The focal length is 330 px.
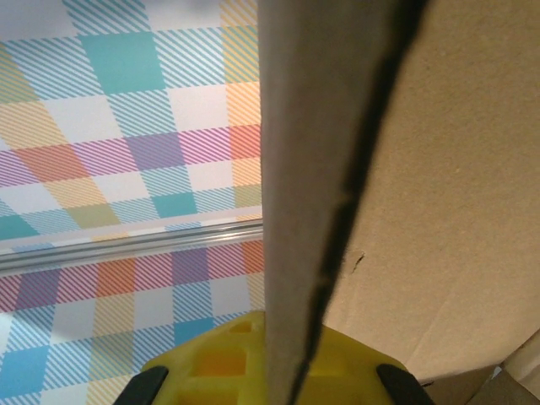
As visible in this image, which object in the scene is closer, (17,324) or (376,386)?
(376,386)

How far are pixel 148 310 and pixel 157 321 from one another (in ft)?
0.11

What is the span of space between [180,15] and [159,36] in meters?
0.04

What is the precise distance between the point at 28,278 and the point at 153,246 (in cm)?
29.8

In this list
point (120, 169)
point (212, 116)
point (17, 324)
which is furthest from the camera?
point (17, 324)

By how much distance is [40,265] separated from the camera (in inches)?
30.97

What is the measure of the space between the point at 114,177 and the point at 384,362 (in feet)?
2.12

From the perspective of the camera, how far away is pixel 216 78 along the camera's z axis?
48.8 centimetres

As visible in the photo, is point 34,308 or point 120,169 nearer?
point 120,169

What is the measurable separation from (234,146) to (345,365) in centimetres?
56.9

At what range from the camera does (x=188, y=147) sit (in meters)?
0.59

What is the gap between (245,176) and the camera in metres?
0.70

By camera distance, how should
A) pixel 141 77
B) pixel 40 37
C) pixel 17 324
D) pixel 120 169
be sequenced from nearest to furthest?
pixel 40 37 < pixel 141 77 < pixel 120 169 < pixel 17 324

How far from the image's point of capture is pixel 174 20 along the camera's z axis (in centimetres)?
40.7

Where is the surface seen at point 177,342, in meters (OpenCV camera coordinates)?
(-0.191, 0.301, 0.713)

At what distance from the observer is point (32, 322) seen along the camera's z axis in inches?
28.55

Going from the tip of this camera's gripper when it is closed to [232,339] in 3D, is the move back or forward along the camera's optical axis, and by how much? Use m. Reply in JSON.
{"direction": "back", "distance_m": 0.019}

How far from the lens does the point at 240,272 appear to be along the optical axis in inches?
31.64

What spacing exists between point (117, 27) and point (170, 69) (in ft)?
0.27

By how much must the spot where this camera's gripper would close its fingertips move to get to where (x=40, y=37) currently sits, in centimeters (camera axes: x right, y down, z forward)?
(-27.4, -23.5, 30.3)

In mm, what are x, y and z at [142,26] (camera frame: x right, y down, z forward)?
(-153, -219, 406)

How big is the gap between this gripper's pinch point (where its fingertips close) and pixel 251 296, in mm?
705

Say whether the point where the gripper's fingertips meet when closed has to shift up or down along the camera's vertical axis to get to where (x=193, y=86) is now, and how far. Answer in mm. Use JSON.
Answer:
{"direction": "up", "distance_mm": 209}

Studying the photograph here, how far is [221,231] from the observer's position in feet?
2.76

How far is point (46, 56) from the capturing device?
41.5 cm

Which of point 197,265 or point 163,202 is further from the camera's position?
point 197,265

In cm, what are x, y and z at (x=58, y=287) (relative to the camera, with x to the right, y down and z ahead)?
(-48.5, 19.5, 76.8)
